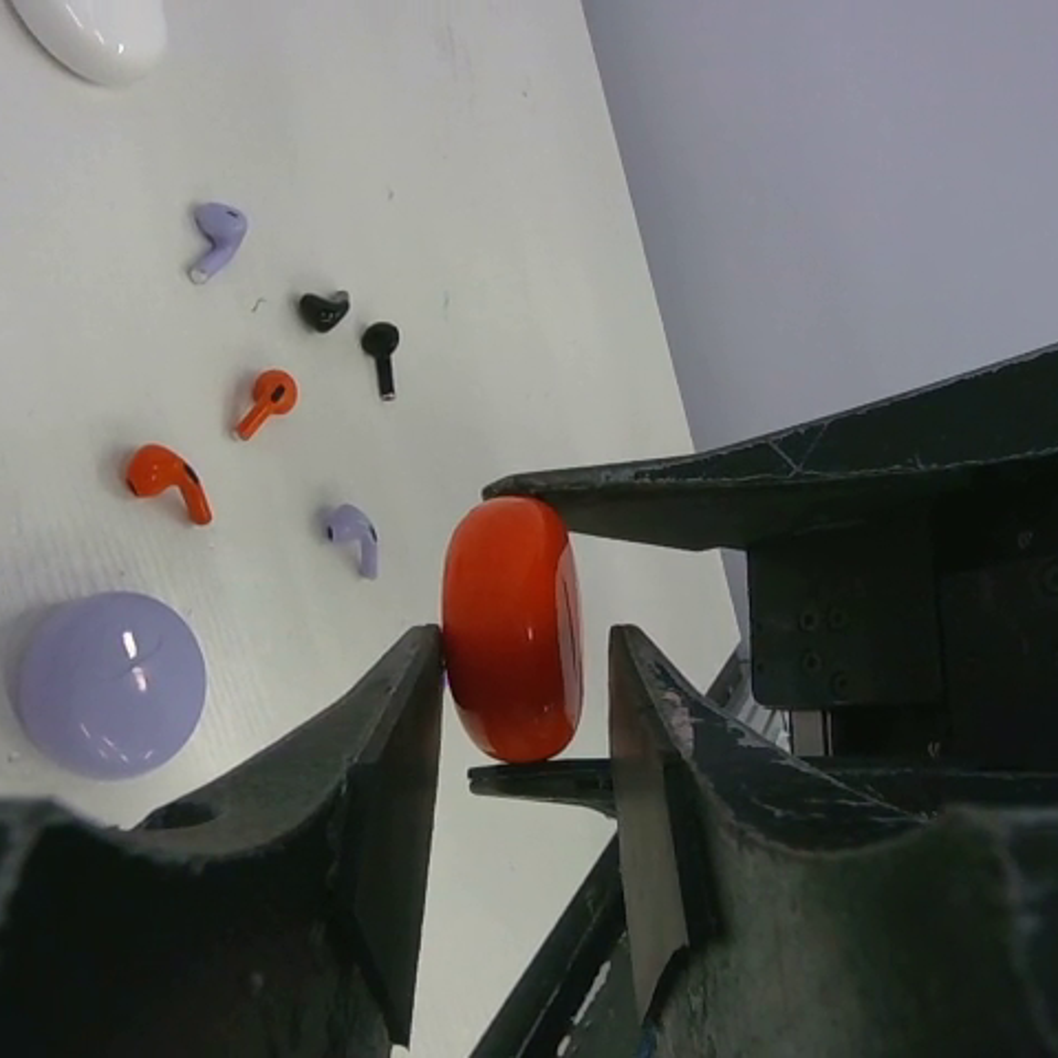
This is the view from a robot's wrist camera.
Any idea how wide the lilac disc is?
Around 47 millimetres

